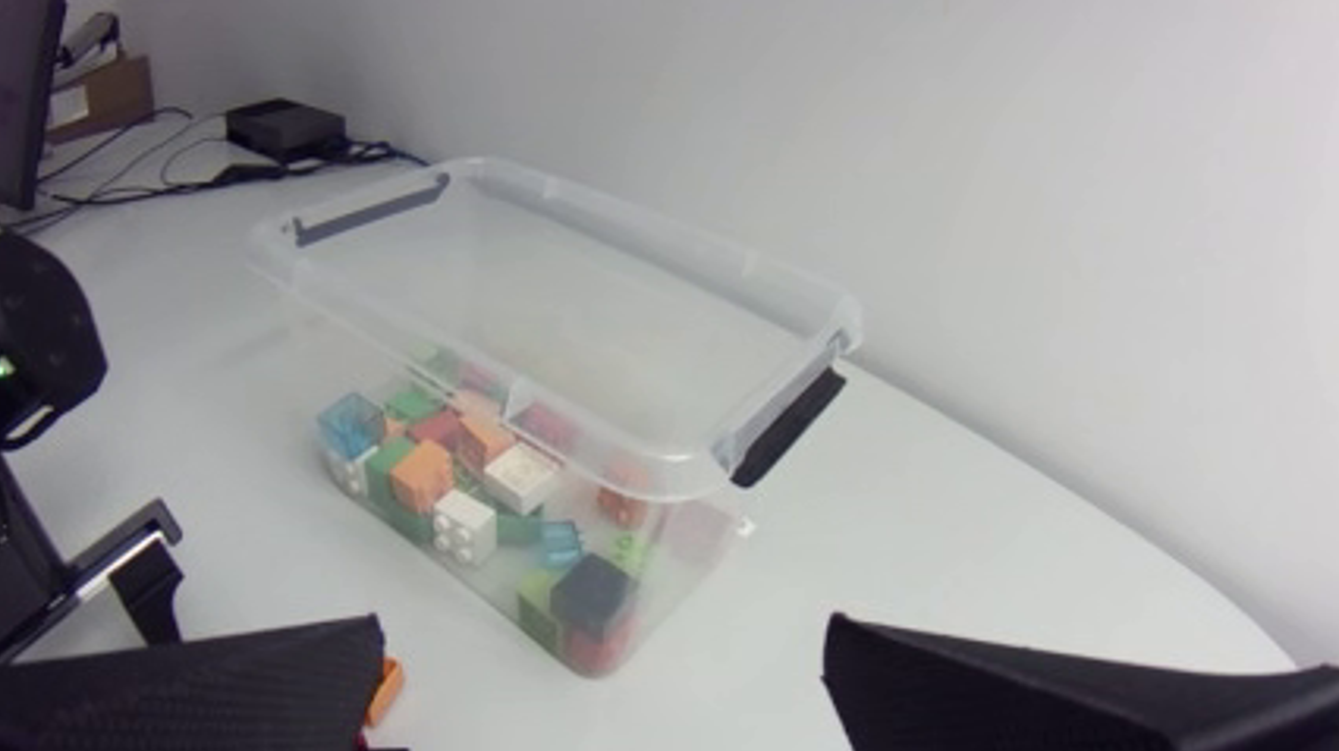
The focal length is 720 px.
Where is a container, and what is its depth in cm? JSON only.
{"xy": [601, 347], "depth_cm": 44.4}
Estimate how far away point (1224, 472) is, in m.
0.443
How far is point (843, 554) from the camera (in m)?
0.453
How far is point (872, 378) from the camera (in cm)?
63.3
